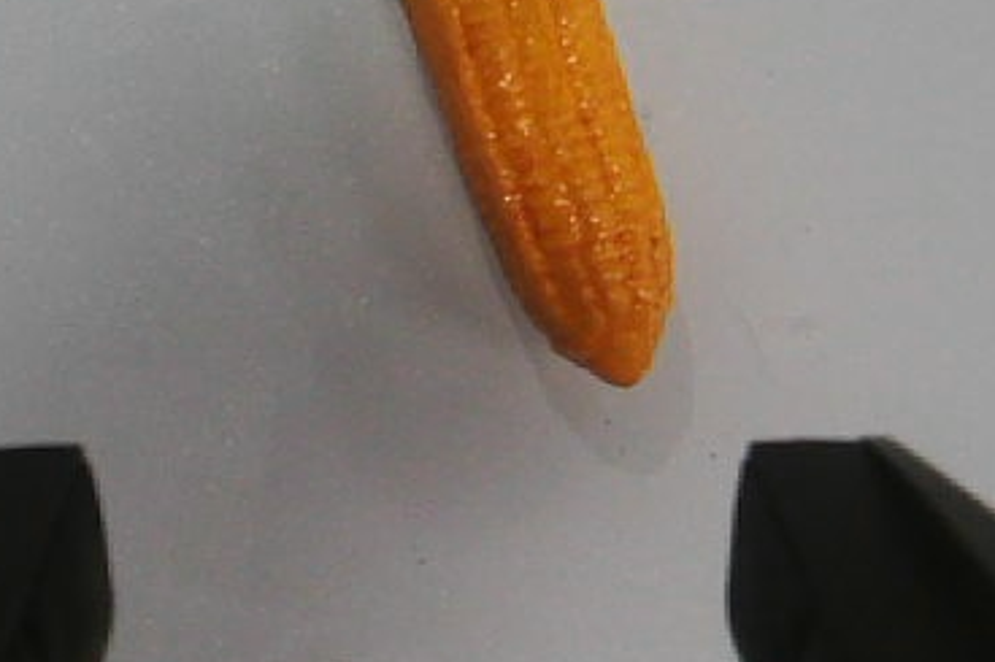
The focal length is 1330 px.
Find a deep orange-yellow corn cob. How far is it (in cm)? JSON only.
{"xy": [531, 87], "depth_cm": 29.0}
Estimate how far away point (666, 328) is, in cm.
31.5
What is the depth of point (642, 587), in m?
0.300
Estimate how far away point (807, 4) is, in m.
0.335
